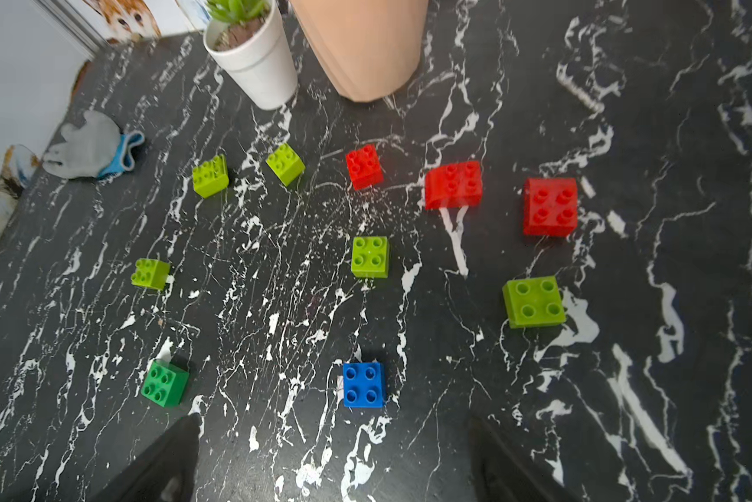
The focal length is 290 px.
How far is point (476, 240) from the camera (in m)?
0.259
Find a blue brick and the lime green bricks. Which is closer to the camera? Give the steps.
Blue brick: pixel (364, 384), depth ≈ 23.6 cm
Lime green bricks: pixel (370, 255), depth ≈ 26.6 cm
Depths: 23.6 < 26.6
Closer to the camera: blue brick
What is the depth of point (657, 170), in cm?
23.1
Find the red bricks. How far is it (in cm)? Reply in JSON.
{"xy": [453, 184], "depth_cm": 25.9}
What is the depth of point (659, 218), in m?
0.221
